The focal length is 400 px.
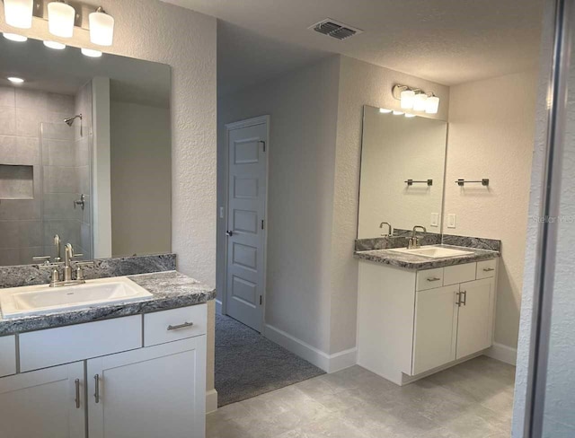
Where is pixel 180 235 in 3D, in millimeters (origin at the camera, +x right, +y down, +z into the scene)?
(-605, 94, 2262)

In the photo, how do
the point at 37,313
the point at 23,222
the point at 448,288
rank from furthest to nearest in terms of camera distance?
the point at 448,288
the point at 23,222
the point at 37,313

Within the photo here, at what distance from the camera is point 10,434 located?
1.38 m

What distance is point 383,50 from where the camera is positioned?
2.72 meters

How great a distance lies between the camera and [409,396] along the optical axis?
8.72 ft

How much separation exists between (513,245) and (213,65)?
8.59ft

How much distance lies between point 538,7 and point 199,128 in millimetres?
1859

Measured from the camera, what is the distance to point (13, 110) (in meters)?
1.80

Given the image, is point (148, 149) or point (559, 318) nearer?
point (559, 318)

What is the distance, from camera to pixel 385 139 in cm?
321

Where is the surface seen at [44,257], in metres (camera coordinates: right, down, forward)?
(-1.15, 0.18, 1.90)

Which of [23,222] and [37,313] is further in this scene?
[23,222]

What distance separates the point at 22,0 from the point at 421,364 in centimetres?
299

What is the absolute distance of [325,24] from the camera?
2311mm

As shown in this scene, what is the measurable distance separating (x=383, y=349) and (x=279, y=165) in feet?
5.55

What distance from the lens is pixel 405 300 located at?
275cm

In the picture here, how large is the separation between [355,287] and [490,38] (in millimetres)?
1906

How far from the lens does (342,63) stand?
2855 millimetres

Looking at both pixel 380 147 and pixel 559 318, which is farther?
pixel 380 147

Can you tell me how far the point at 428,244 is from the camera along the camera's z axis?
3592 millimetres

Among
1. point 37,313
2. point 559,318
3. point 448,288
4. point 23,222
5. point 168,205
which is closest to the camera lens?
point 559,318

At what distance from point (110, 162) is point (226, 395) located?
5.31 ft

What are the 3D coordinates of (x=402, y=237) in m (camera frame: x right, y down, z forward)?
(0.97, 0.16, 3.39)
